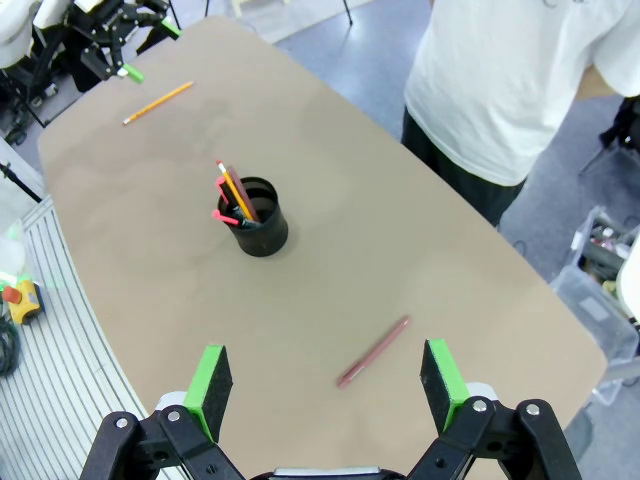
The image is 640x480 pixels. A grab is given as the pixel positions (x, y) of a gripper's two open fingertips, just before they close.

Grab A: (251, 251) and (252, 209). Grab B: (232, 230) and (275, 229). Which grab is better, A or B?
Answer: A

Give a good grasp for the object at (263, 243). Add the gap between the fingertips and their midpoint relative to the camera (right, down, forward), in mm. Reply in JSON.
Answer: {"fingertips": [[230, 213], [232, 240]], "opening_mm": 41, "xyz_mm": [-118, -31, 477]}

